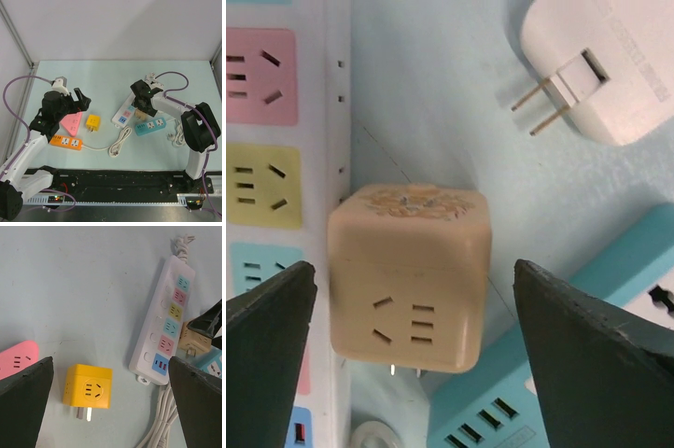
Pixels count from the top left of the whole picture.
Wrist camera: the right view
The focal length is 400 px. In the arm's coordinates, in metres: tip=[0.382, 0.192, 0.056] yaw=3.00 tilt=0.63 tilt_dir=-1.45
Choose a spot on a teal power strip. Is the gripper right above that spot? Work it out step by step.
Teal power strip: pixel (669, 299)
Going straight down, the gripper lands at: (413, 271)
Offset right in the picture ≈ 0.098 m
Offset up in the picture ≈ -0.013 m
Picture right, in the arm's axes = (cos(yaw), sin(yaw)) = (cos(3.00), sin(3.00)) = (-0.990, 0.141)
Picture up, in the arm's axes = (-sin(yaw), cos(yaw)) = (-0.141, -0.990)
Move = offset right × picture right + offset up × picture up = 0.098 × (-0.990, 0.141) + (-0.013) × (-0.141, -0.990) = (-0.095, 0.027) m
Target = tip + move = (0.382, 0.192) + (-0.095, 0.027) = (0.287, 0.219) m
Length of the move = √((-0.095)² + 0.027²) = 0.099 m
Lined up (within 0.02 m)? 0.099 ≥ 0.02, so no
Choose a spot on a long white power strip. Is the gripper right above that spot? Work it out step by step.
Long white power strip: pixel (254, 140)
Going straight down, the gripper lands at: (413, 271)
Offset right in the picture ≈ -0.065 m
Offset up in the picture ≈ 0.046 m
Picture right, in the arm's axes = (cos(yaw), sin(yaw)) = (cos(3.00), sin(3.00)) = (-0.990, 0.141)
Picture up, in the arm's axes = (-sin(yaw), cos(yaw)) = (-0.141, -0.990)
Move = offset right × picture right + offset up × picture up = -0.065 × (-0.990, 0.141) + 0.046 × (-0.141, -0.990) = (0.058, -0.055) m
Target = tip + move = (0.382, 0.192) + (0.058, -0.055) = (0.440, 0.137) m
Length of the move = √(0.058² + (-0.055)²) = 0.080 m
Lined up (within 0.02 m)? 0.080 ≥ 0.02, so no
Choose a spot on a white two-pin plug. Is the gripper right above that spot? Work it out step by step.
White two-pin plug: pixel (627, 61)
Going straight down, the gripper lands at: (413, 271)
Offset right in the picture ≈ 0.073 m
Offset up in the picture ≈ 0.075 m
Picture right, in the arm's axes = (cos(yaw), sin(yaw)) = (cos(3.00), sin(3.00)) = (-0.990, 0.141)
Picture up, in the arm's axes = (-sin(yaw), cos(yaw)) = (-0.141, -0.990)
Move = offset right × picture right + offset up × picture up = 0.073 × (-0.990, 0.141) + 0.075 × (-0.141, -0.990) = (-0.083, -0.064) m
Target = tip + move = (0.382, 0.192) + (-0.083, -0.064) = (0.299, 0.128) m
Length of the move = √((-0.083)² + (-0.064)²) = 0.105 m
Lined up (within 0.02 m)? 0.105 ≥ 0.02, so no
